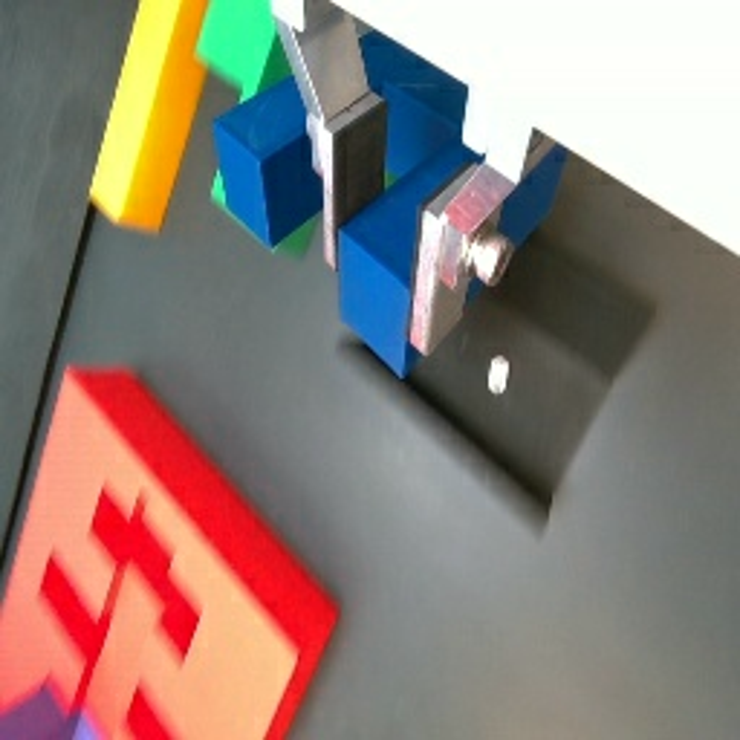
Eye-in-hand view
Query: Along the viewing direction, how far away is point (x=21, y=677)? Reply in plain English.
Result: Relative to the camera, point (x=21, y=677) sits at a depth of 35.4 cm.
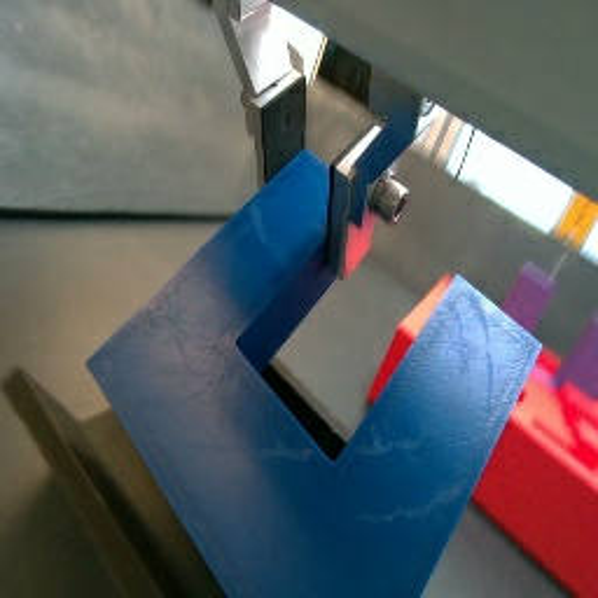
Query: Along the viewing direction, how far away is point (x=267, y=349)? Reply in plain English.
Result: Relative to the camera, point (x=267, y=349) sits at a depth of 18.6 cm.
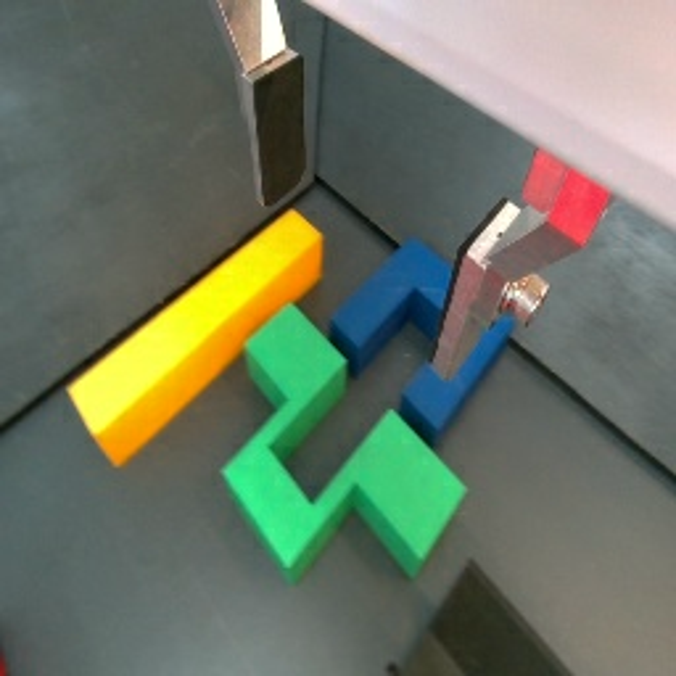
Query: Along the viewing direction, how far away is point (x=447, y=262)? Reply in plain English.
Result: Relative to the camera, point (x=447, y=262) sits at a depth of 35.8 cm.
